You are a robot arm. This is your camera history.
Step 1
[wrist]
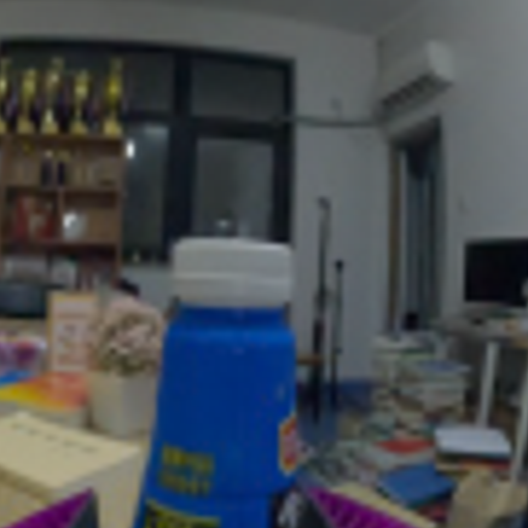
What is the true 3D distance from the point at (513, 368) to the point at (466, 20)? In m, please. 2.14
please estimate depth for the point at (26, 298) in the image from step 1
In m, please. 2.01
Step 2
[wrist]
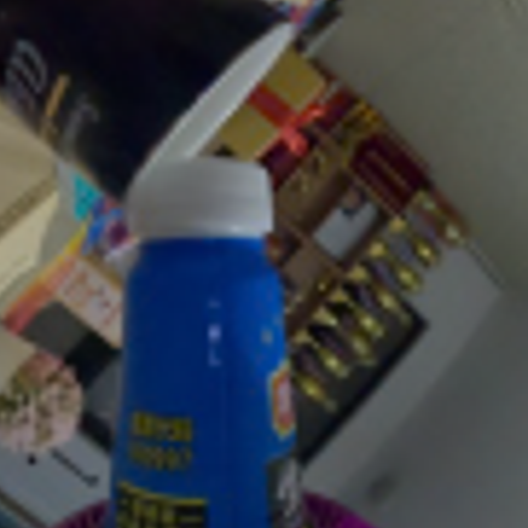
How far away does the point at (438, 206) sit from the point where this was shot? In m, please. 3.59
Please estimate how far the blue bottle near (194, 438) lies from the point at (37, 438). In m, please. 0.46
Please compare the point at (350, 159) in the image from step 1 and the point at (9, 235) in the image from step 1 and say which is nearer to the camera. point at (9, 235) in the image from step 1
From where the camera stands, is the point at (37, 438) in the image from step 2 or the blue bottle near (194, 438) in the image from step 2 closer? blue bottle near (194, 438) in the image from step 2
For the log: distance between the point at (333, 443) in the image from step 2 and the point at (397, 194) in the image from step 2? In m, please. 1.92
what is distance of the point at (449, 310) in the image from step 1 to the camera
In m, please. 3.08
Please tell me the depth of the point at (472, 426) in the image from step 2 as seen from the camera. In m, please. 3.07
